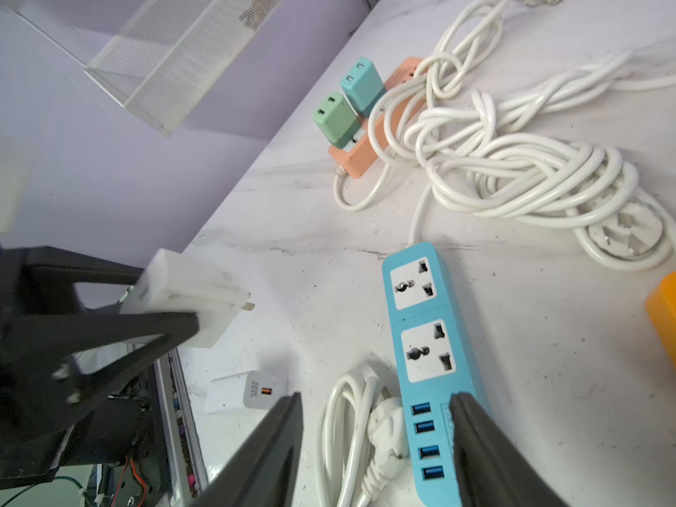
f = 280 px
Q: Looking at this frame, how far are the fingertips from the white plug? A rough figure will do. Reply in plain English.
A: Straight-line range from the fingertips to the white plug: 0.14 m.
Q: How far to the side of the end effector does the blue socket strip lie? A rough figure will do. Answer in a sentence.
A: Measured left/right from the fingertips, the blue socket strip sits 0.04 m right.
Q: Please tell me the depth of the blue socket strip as seen from the camera. A rough figure will do. Answer in a sentence.
A: The distance from the camera to the blue socket strip is 0.20 m.
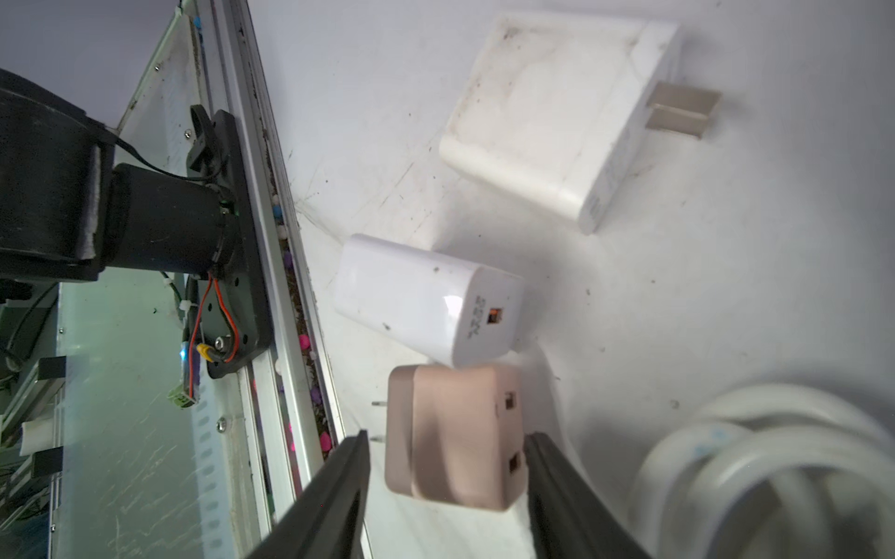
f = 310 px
Q: Please tell me the depth of the pinkish-beige cube plug at (x=460, y=435) as seen from the camera. A rough figure will do. Answer in a sentence.
A: The distance from the camera to the pinkish-beige cube plug at (x=460, y=435) is 0.10 m.
